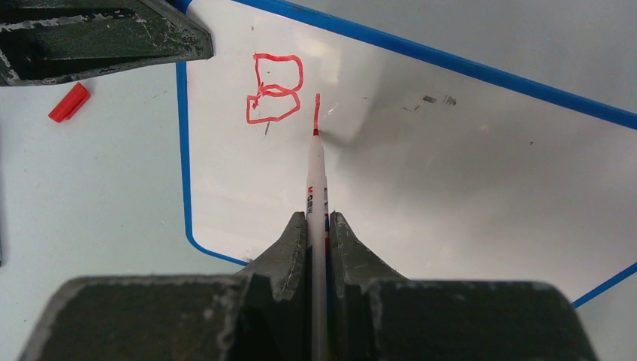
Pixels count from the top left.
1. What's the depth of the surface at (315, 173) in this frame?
Roughly 145 millimetres
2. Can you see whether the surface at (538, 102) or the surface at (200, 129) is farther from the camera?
The surface at (200, 129)
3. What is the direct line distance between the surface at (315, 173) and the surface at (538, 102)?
Roughly 109 millimetres
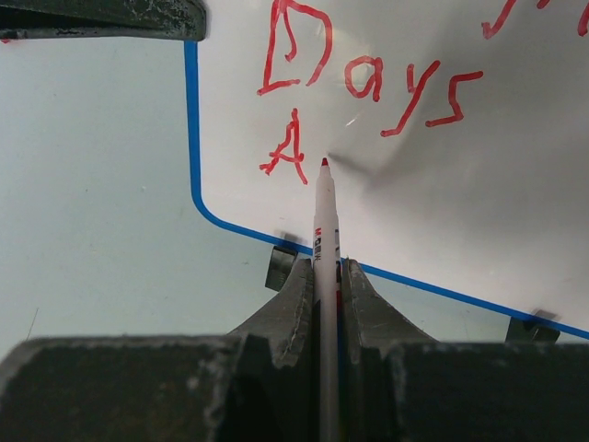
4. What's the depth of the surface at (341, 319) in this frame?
Roughly 90 millimetres
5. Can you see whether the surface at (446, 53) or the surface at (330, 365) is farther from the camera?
The surface at (446, 53)
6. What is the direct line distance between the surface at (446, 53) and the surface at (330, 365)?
Roughly 116 millimetres
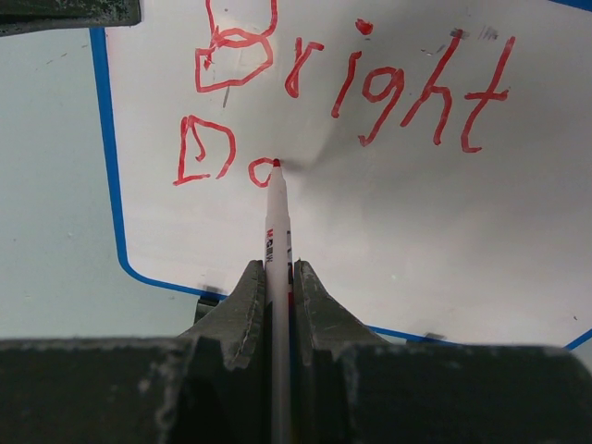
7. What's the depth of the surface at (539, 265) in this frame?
Roughly 210 millimetres
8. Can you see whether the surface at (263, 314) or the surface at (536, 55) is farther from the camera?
The surface at (536, 55)
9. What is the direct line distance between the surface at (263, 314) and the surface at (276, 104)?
Roughly 97 millimetres
